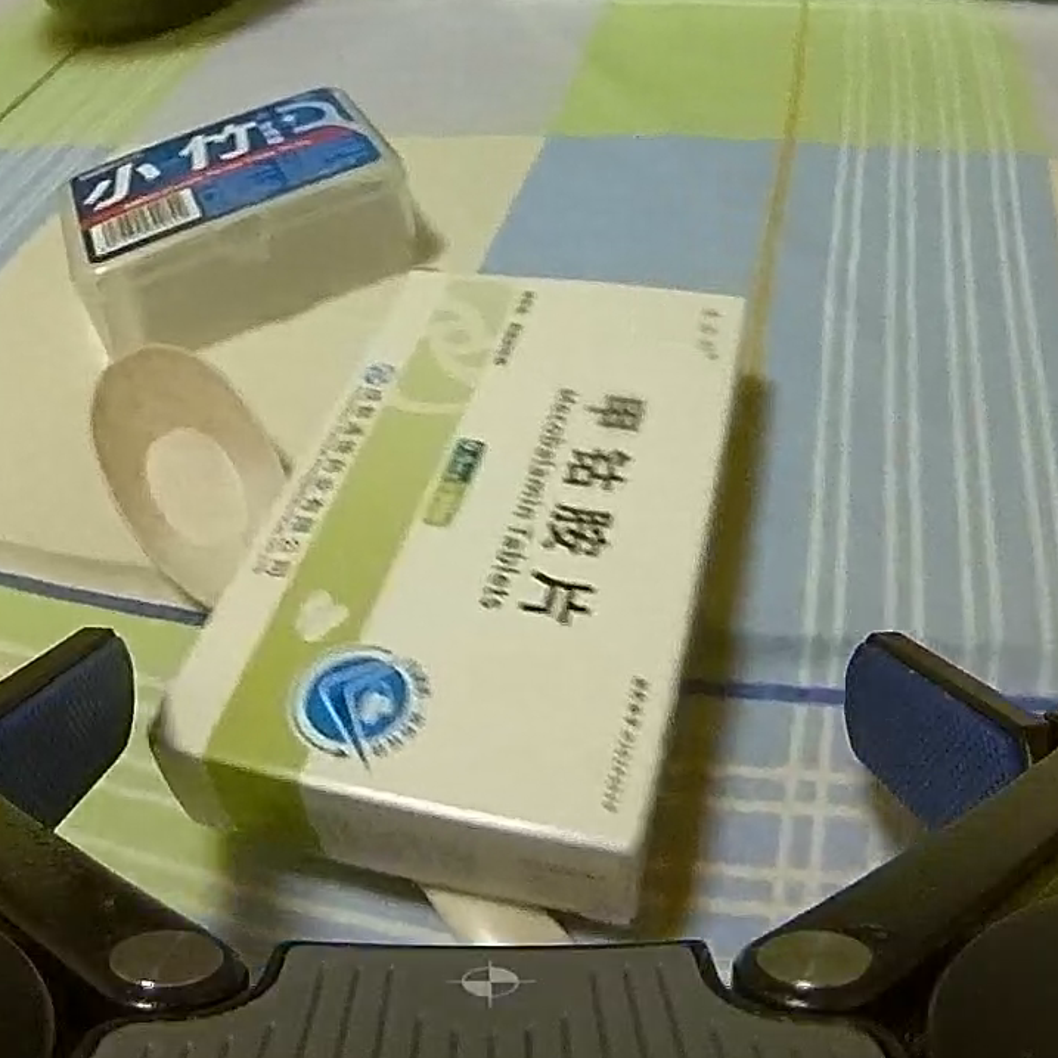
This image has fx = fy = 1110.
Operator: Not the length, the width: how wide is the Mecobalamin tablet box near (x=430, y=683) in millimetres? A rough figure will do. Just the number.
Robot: 69
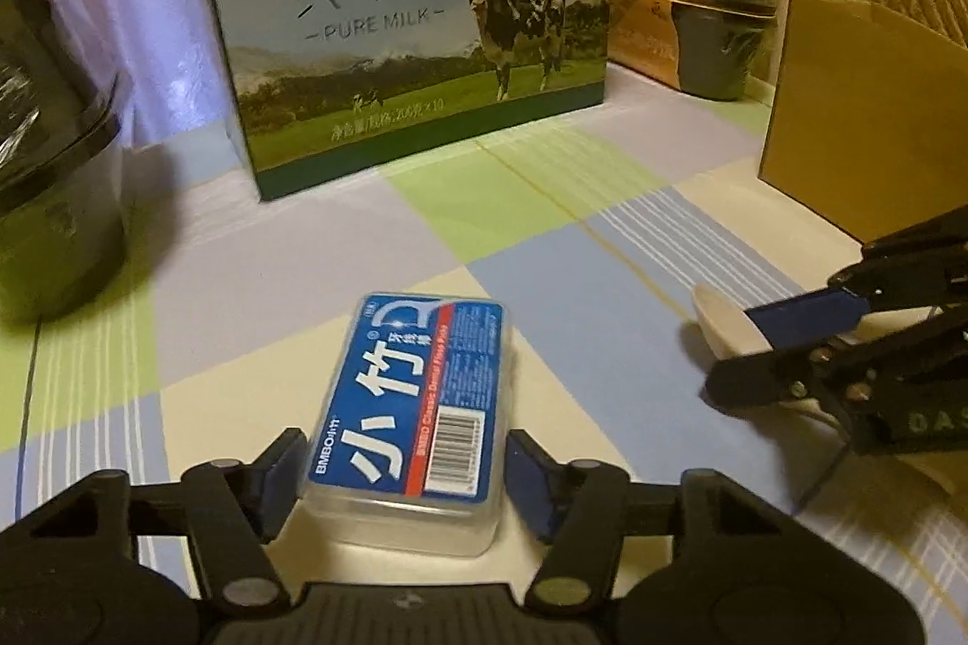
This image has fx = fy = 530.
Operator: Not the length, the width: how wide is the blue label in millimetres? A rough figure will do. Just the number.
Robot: 46
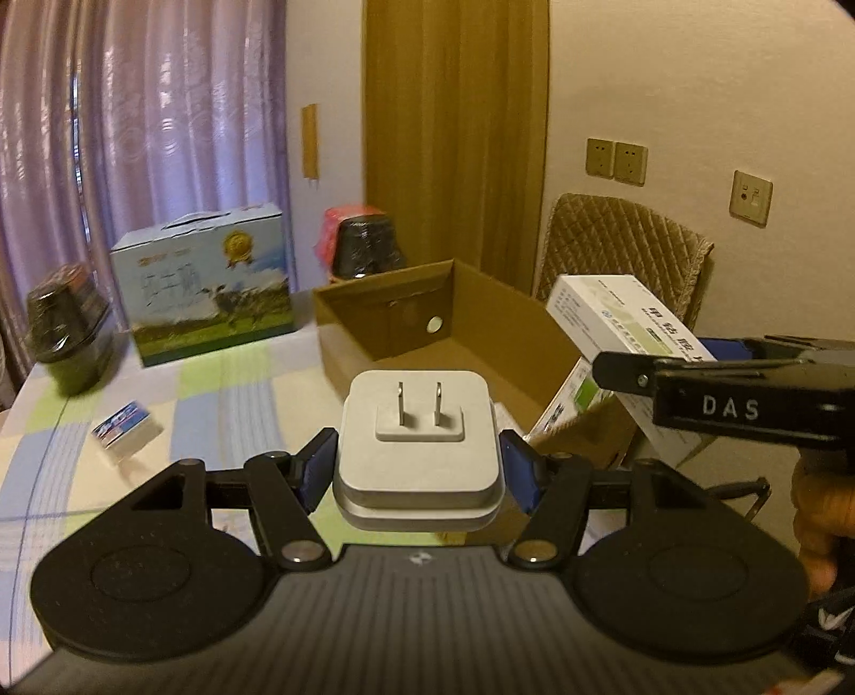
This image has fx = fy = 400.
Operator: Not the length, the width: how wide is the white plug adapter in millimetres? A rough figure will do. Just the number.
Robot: 55
